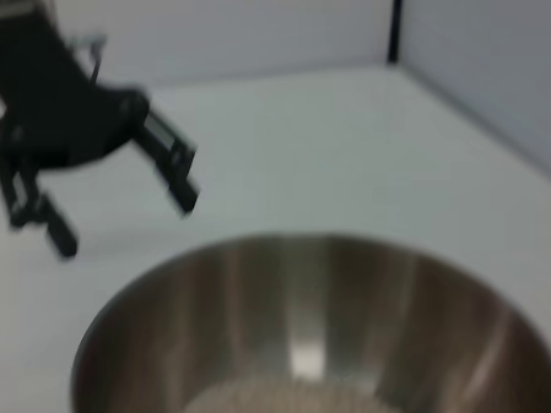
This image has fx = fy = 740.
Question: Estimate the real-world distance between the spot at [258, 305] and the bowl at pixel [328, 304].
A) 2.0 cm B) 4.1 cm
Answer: B

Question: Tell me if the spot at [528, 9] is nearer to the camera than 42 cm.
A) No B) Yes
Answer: A

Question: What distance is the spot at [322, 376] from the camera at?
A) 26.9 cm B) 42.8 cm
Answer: B

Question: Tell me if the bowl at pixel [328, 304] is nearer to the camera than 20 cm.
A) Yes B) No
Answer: B

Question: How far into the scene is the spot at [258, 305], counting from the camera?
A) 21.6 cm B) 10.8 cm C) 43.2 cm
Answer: C

